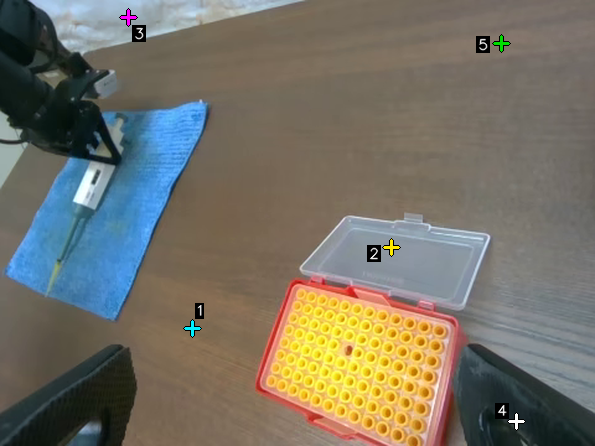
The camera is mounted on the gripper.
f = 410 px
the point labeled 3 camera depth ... 71.8 cm.
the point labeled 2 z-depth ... 33.5 cm.
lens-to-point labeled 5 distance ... 37.7 cm.
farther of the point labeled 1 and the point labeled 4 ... The point labeled 1.
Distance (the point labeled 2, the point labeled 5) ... 22.1 cm.
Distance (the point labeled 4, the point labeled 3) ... 83.4 cm.
